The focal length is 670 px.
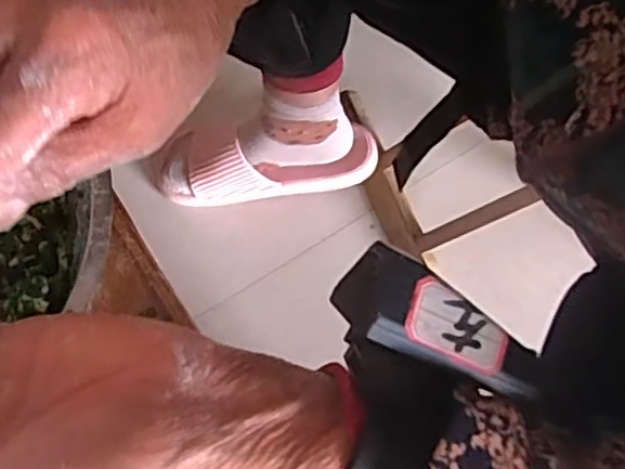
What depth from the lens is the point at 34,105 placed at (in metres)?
0.18

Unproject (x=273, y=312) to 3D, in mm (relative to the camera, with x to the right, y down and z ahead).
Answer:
(-52, 93, 809)

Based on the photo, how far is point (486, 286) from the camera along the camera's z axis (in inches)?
33.51

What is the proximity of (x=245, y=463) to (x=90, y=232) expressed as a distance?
0.440 feet

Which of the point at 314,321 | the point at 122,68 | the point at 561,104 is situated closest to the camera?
the point at 122,68

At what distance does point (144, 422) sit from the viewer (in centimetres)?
18.5

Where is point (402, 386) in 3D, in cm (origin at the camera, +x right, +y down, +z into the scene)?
(2.7, 5.0, 23.0)

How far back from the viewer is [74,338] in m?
0.21

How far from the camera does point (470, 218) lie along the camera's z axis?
0.77 m

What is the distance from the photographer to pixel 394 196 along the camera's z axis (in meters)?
0.82

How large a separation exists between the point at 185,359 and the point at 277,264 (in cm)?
60.6

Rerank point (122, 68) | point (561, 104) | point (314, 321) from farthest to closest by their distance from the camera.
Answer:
point (314, 321)
point (561, 104)
point (122, 68)

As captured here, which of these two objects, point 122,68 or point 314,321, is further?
point 314,321

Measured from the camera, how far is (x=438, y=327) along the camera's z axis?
0.23 metres

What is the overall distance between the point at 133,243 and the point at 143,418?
0.17 metres

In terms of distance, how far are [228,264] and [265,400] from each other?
608 millimetres

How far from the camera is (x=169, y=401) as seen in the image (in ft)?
0.64

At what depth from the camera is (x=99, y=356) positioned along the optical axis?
20.8 centimetres

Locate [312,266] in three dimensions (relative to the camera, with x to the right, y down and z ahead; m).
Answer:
(-0.006, 0.039, 0.820)

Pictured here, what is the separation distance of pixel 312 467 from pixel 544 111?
200mm
